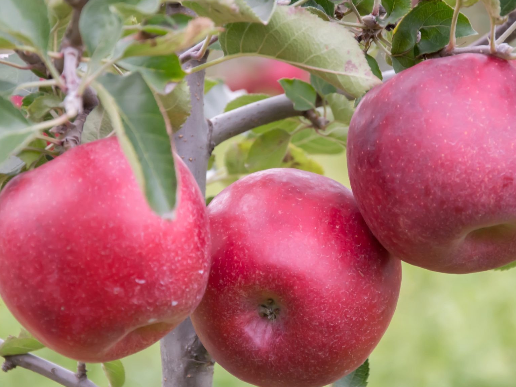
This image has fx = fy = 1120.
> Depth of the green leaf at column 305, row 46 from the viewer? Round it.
38cm
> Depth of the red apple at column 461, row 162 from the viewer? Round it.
38cm
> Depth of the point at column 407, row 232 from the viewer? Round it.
40cm
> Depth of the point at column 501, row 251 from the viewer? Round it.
41cm
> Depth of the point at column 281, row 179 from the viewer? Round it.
44cm
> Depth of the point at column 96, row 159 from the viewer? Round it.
36cm
